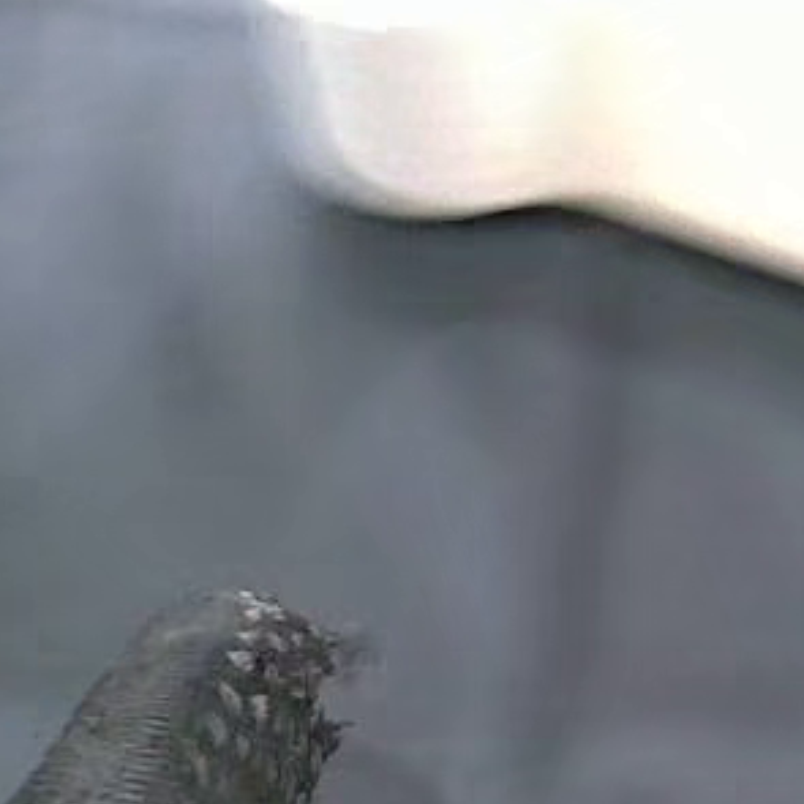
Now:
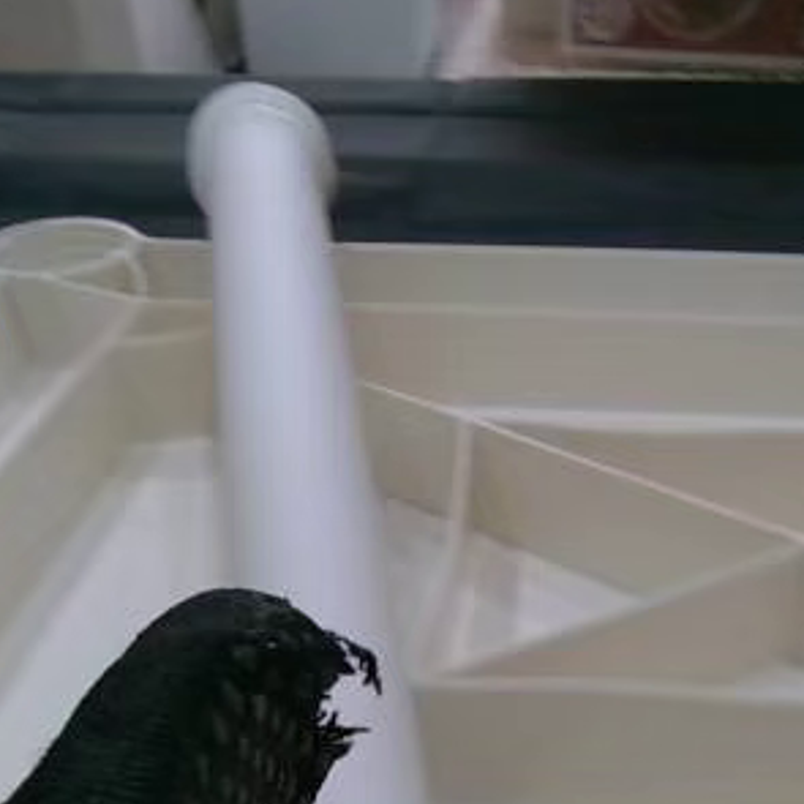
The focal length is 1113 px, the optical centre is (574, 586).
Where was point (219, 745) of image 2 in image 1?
on the gripper
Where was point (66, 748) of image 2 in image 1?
on the gripper
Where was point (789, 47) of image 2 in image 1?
out of view
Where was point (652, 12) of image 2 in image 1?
out of view
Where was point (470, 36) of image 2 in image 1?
out of view
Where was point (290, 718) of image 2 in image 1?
on the gripper
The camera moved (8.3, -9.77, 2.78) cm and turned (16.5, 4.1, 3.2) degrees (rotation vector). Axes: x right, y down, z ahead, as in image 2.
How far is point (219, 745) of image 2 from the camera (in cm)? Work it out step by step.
In image 1: it moves with the camera, so can't triangulate
Depth ~ 7.8 cm
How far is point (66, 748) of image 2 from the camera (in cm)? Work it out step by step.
In image 1: it moves with the camera, so can't triangulate
Depth ~ 7.1 cm
